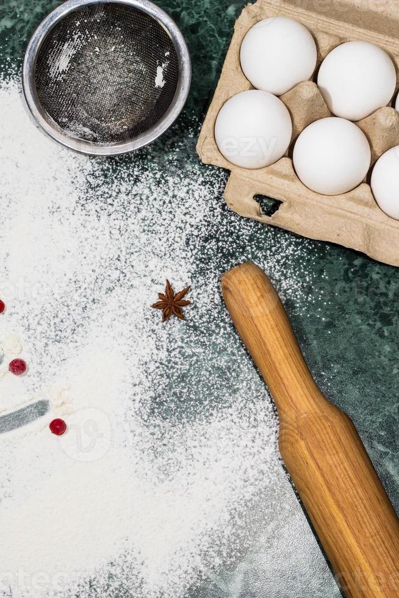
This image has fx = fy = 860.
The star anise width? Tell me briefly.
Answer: I'd say 26 mm.
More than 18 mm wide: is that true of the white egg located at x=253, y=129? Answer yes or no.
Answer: Yes.
